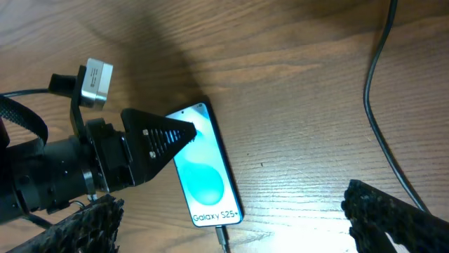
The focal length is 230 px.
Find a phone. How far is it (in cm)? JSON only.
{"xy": [201, 162], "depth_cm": 29.0}
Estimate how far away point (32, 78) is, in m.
0.449
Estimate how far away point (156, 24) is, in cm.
31.0
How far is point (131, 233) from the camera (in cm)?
37.1
